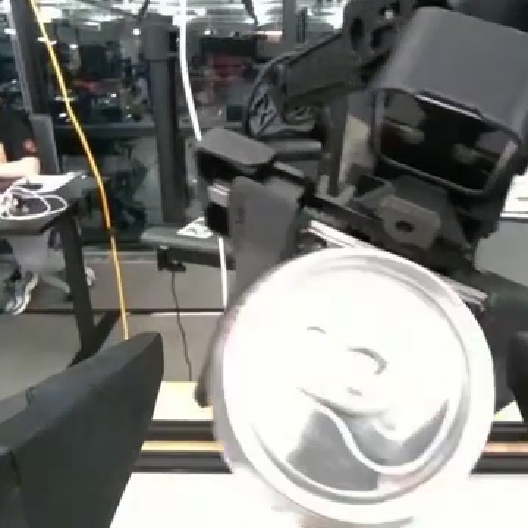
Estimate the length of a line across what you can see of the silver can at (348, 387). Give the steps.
Actual span: about 6.0 cm
Endpoints: (211, 387), (493, 387)
Span in pixels = 493 - 211 = 282 px
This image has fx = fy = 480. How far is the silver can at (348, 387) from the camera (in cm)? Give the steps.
Distance from the camera = focal length * actual span / span in pixels = 480 * 6.0 / 282 = 10.2 cm
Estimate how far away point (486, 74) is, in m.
0.132
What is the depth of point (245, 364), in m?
0.103
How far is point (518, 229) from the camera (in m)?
1.182
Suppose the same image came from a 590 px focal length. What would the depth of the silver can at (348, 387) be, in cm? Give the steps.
Distance from the camera = focal length * actual span / span in pixels = 590 * 6.0 / 282 = 12.6 cm
